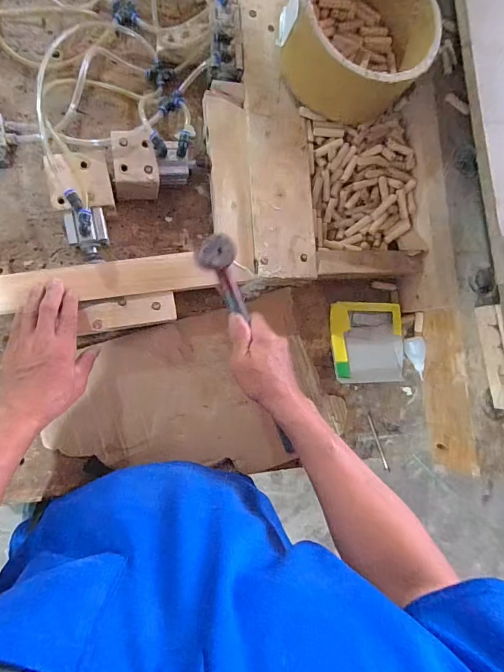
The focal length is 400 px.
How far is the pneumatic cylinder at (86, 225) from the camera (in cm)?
54.7
